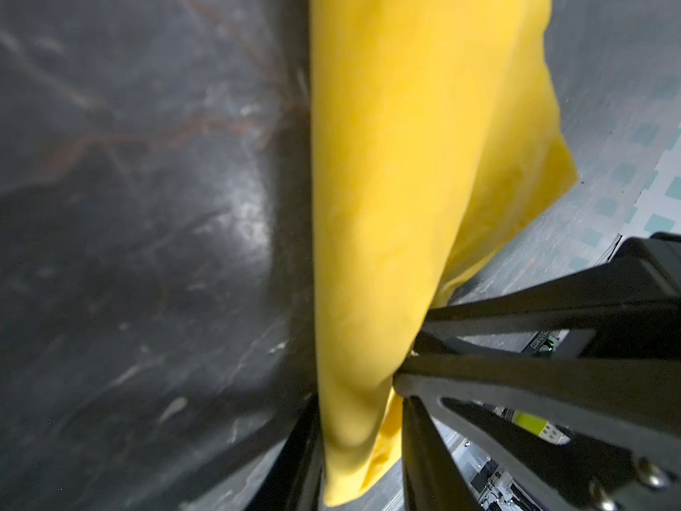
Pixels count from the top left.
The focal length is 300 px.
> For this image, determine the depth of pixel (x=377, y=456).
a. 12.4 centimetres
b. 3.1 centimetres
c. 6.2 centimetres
a.
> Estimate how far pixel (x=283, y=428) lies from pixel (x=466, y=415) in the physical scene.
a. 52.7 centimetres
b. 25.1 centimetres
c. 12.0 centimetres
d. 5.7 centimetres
d.
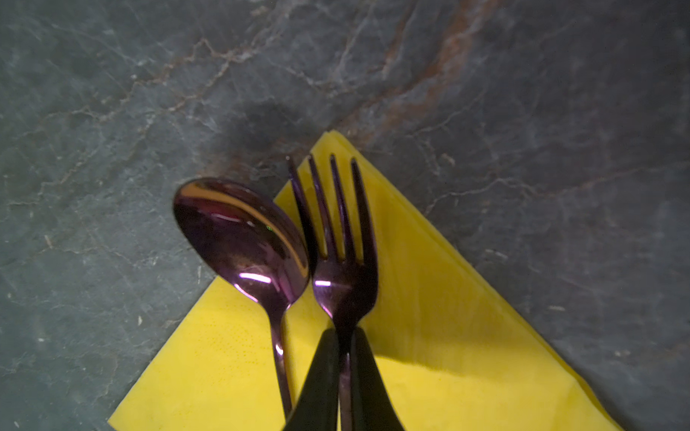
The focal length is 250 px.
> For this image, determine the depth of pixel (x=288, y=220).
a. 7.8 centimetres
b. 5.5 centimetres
a.
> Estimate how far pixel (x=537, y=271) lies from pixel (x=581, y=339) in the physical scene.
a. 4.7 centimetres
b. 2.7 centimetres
b.
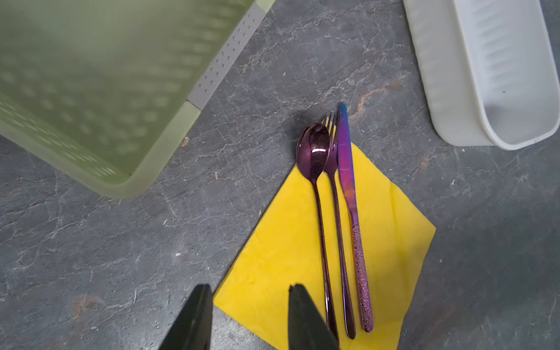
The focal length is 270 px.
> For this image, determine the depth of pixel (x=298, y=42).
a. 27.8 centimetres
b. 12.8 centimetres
a.
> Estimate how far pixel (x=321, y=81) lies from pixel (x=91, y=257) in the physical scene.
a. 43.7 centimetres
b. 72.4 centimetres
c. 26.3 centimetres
c.
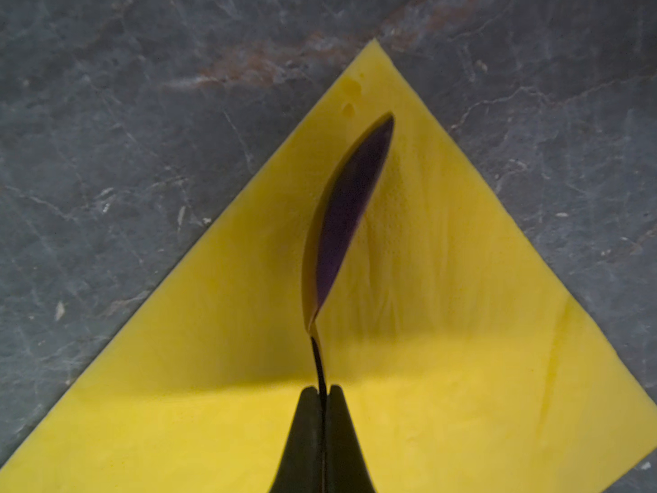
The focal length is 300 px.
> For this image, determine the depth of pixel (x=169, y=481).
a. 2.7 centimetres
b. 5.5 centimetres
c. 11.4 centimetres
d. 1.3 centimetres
c.
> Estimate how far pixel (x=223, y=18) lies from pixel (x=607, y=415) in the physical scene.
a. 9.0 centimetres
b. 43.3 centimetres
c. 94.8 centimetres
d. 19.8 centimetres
d.
